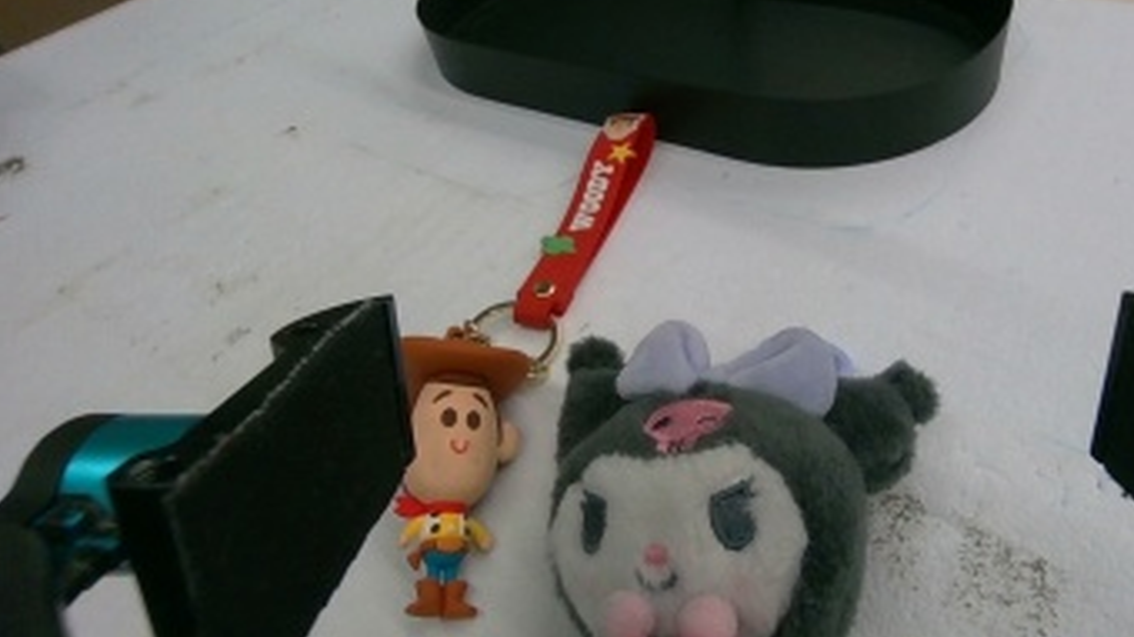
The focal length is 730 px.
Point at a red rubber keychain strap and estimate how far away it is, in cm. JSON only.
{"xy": [622, 148], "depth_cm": 28.1}
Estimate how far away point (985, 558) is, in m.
0.166
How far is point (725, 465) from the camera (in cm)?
13.0
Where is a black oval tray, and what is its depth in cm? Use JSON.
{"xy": [798, 41], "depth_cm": 34.5}
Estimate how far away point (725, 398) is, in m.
0.151
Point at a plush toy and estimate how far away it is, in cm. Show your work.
Position in the image: (725, 458)
Edge pixels: (555, 504), (865, 521)
Size in pixels = √((865 − 555)² + (521 − 504)²) = 310 px
Real size ≈ 6.0 cm
Depth = focal length × real size / size in pixels = 730 × 6.0 / 310 = 14.1 cm
